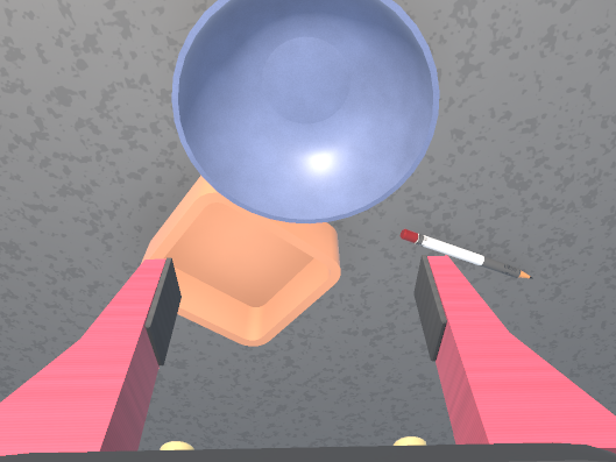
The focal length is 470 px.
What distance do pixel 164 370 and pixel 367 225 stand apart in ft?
0.819

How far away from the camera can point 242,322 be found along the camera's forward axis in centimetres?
37.2

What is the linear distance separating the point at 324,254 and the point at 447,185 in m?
0.098

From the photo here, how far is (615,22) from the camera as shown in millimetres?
257

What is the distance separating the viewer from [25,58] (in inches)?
10.61

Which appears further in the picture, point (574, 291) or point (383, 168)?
point (574, 291)

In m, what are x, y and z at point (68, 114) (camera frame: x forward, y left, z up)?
(0.290, 0.147, 0.072)

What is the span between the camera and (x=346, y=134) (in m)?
0.289

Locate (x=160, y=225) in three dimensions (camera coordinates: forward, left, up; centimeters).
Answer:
(34.2, 10.7, 0.4)

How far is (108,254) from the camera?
1.178ft

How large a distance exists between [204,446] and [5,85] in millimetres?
422

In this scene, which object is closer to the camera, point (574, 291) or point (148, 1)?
point (148, 1)

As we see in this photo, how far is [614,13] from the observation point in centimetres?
25.4

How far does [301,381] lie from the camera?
459 millimetres

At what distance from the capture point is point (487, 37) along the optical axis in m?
0.262

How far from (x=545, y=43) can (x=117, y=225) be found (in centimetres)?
30.2

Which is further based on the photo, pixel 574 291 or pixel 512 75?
pixel 574 291
